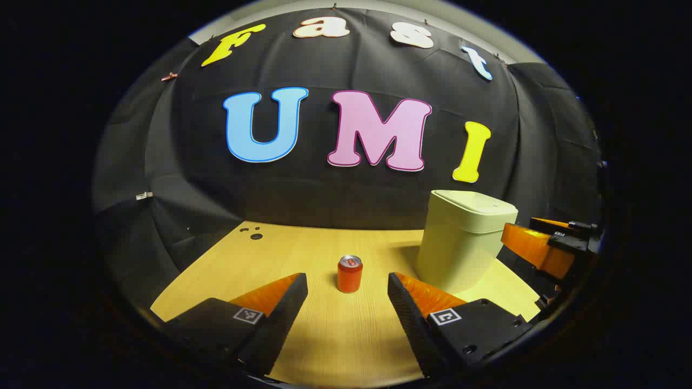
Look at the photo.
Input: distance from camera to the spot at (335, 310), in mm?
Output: approx. 328 mm
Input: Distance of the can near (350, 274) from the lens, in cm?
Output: approx. 37.4 cm
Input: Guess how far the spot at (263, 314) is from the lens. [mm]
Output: approx. 71 mm
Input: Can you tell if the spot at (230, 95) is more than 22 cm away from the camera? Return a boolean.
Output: true
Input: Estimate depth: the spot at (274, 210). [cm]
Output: approx. 70.2 cm
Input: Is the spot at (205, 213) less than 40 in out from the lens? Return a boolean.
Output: true
